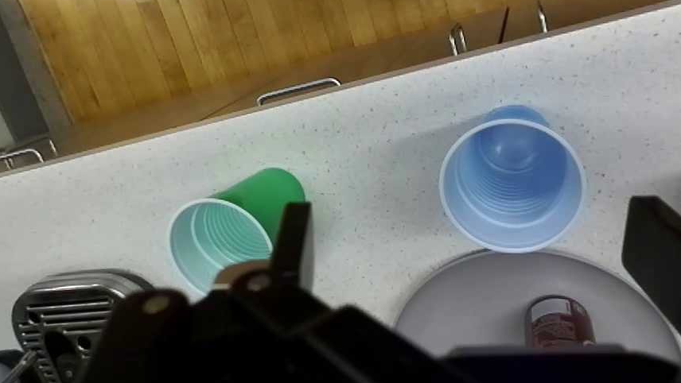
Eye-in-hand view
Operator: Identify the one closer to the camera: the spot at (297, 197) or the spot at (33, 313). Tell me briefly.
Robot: Going with the spot at (297, 197).
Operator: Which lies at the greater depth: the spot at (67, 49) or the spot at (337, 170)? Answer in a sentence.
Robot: The spot at (67, 49), it's more distant.
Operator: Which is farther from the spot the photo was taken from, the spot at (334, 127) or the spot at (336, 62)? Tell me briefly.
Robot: The spot at (336, 62), by depth.
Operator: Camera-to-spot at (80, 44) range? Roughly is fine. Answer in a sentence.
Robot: That's 159 cm.
